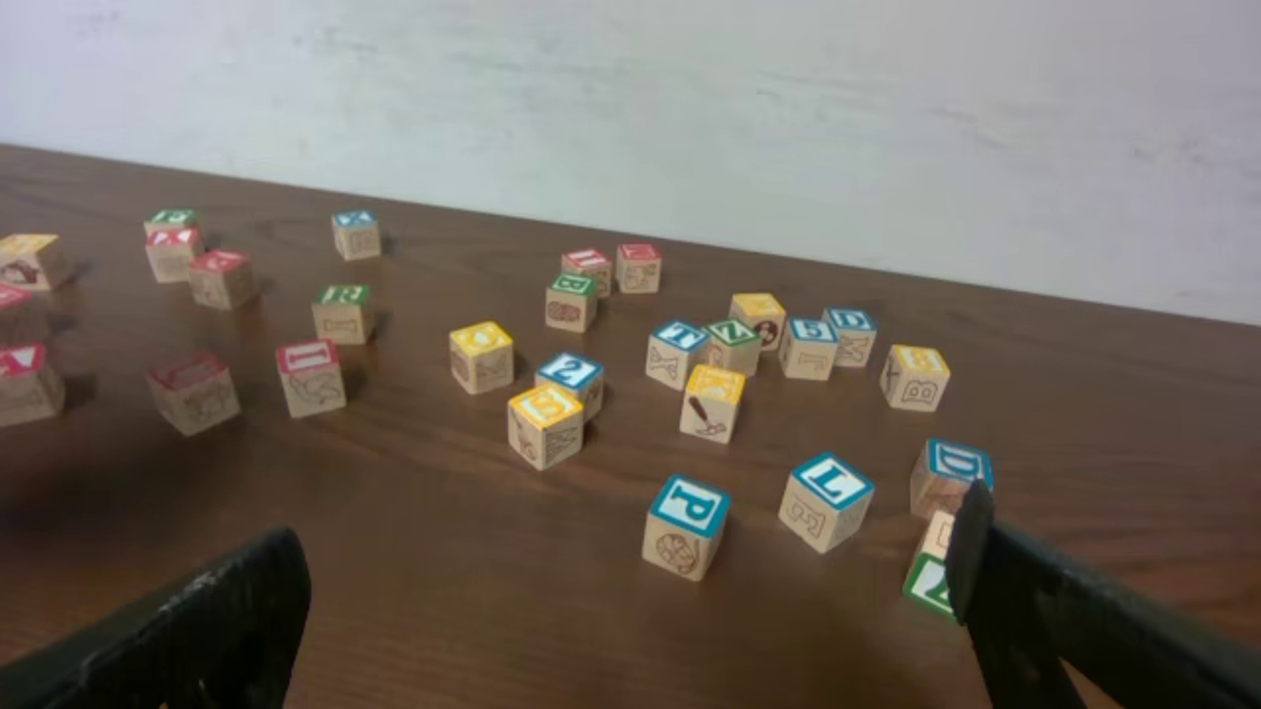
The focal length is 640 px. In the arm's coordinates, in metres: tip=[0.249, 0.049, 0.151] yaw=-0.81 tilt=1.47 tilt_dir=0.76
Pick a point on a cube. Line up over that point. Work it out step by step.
Cube: at (684, 524)
Spot straight below the gripper: below the picture
Error right in the picture ≈ 0.033 m
Error up in the picture ≈ 0.139 m
Picture right, in the arm's axes = (cos(yaw), sin(yaw)) = (cos(-0.81), sin(-0.81)) = (0.689, -0.724)
Picture up, in the arm's axes = (-sin(yaw), cos(yaw)) = (0.724, 0.689)
Move = error right · picture right + error up · picture up = 0.033 · (0.689, -0.724) + 0.139 · (0.724, 0.689) = (0.123, 0.072) m
Goal = tip + move = (0.249, 0.049) + (0.123, 0.072) = (0.372, 0.121) m
Distance to move = √(0.123² + 0.072²) = 0.143 m
Lined up before moving (within 0.02 m)? 0.143 ≥ 0.02, so no
